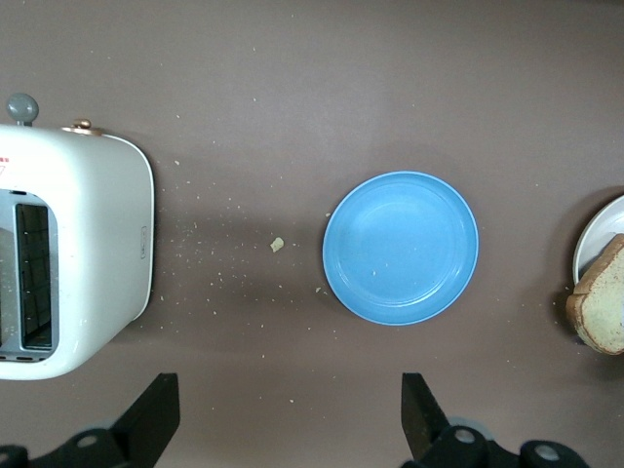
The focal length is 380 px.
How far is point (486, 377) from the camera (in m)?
0.543
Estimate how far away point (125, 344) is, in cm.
50.0
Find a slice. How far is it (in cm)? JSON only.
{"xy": [595, 307], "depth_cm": 47.4}
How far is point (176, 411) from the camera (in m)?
0.148
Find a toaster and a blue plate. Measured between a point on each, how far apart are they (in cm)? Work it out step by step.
Toaster: at (76, 184), depth ≈ 30.6 cm
Blue plate: at (402, 241), depth ≈ 48.8 cm
Gap across the image ≈ 31.1 cm
Depth gap = 48.8 − 30.6 = 18.2 cm
Distance = √(gap across the image² + depth gap²) = √(31.1² + 18.2²) = 36.0 cm
